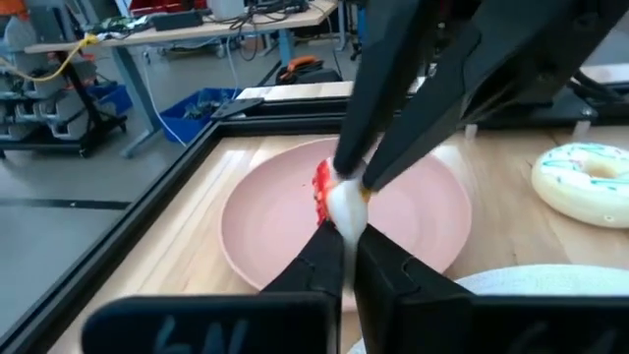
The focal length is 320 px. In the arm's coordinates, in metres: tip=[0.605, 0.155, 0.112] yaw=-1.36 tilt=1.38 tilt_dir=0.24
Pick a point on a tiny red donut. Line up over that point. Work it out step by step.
Tiny red donut: at (322, 188)
Where the gripper would land: (346, 235)
Gap right in the picture ≈ -0.005 m
Gap up in the picture ≈ 0.001 m
Picture right, in the arm's axes = (cos(yaw), sin(yaw)) = (cos(-1.36), sin(-1.36)) = (0.209, -0.978)
Picture up, in the arm's axes = (-sin(yaw), cos(yaw)) = (0.978, 0.209)
Move = gap right · picture right + gap up · picture up = -0.005 · (0.209, -0.978) + 0.001 · (0.978, 0.209) = (0.000, 0.005) m
Goal = tip + move = (0.605, 0.155) + (0.000, 0.005) = (0.605, 0.160) m
Distance to move = √(0.000² + 0.005²) = 0.005 m
Already lined up (within 0.02 m)? 0.005 < 0.02, so yes
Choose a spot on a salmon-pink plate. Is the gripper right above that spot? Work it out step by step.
Salmon-pink plate: at (265, 231)
Where the gripper would land: (346, 235)
Gap right in the picture ≈ -0.067 m
Gap up in the picture ≈ 0.125 m
Picture right, in the arm's axes = (cos(yaw), sin(yaw)) = (cos(-1.36), sin(-1.36)) = (0.209, -0.978)
Picture up, in the arm's axes = (-sin(yaw), cos(yaw)) = (0.978, 0.209)
Move = gap right · picture right + gap up · picture up = -0.067 · (0.209, -0.978) + 0.125 · (0.978, 0.209) = (0.108, 0.092) m
Goal = tip + move = (0.605, 0.155) + (0.108, 0.092) = (0.713, 0.247) m
Distance to move = √(0.108² + 0.092²) = 0.142 m
Lined up (within 0.02 m)? 0.142 ≥ 0.02, so no
